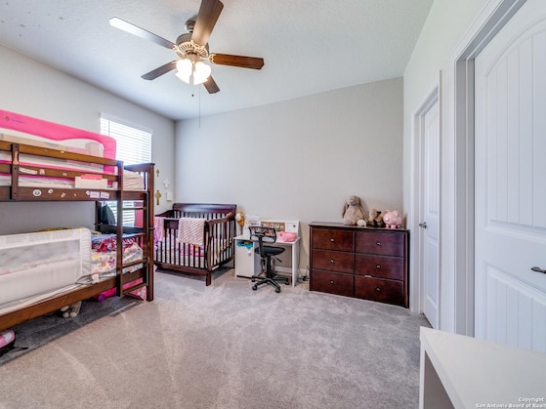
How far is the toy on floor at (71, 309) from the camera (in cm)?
219.7
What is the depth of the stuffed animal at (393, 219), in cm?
260.2
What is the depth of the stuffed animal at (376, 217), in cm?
272.3
